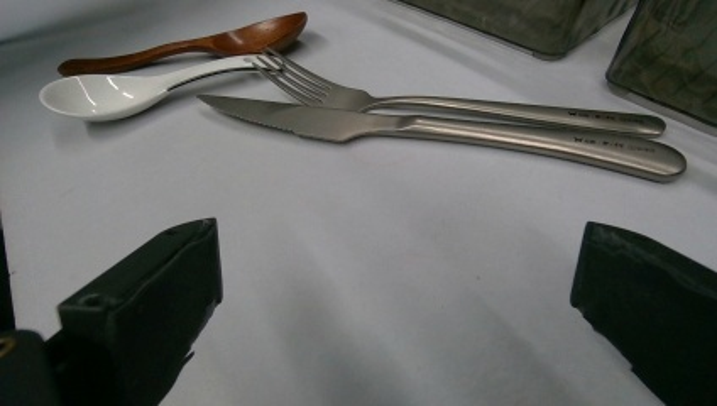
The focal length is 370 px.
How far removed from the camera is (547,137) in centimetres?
15.4

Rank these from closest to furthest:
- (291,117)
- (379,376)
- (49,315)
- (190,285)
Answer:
(190,285) < (379,376) < (49,315) < (291,117)

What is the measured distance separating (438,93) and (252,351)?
14.7cm

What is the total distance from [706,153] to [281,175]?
0.174 m

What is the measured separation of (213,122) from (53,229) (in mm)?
91

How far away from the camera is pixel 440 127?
0.167 metres

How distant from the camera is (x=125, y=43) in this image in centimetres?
28.9

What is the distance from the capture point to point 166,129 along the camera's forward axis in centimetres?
20.7

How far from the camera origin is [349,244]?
142mm

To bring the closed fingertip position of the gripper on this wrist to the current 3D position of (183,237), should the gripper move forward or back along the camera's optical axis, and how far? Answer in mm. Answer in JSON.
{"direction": "back", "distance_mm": 43}

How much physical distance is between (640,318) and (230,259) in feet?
0.422

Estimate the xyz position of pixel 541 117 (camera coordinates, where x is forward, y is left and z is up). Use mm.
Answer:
(163, -82, 38)

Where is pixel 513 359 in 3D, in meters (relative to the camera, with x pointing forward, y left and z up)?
(0.108, -0.046, -0.046)

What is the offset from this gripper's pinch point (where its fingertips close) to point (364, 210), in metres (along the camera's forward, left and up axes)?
(0.039, 0.006, 0.003)

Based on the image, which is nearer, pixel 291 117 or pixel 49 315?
pixel 49 315

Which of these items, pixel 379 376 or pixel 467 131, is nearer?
pixel 379 376

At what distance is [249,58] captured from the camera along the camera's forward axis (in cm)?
21.8

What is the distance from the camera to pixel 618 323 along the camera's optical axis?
7.7 centimetres

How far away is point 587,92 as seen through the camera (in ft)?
0.573

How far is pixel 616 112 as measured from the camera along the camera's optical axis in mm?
159

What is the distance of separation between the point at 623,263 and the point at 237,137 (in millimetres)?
173

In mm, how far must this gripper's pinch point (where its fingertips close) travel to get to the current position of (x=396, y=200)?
40

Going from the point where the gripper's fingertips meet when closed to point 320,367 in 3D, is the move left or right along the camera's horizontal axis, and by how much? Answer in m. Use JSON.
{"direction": "left", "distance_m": 0.021}

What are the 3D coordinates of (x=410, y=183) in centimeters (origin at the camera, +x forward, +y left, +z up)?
(15.6, -2.2, 0.8)

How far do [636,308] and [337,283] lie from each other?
87 millimetres

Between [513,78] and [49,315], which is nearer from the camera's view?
[49,315]

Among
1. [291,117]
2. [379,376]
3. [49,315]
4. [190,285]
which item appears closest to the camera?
[190,285]
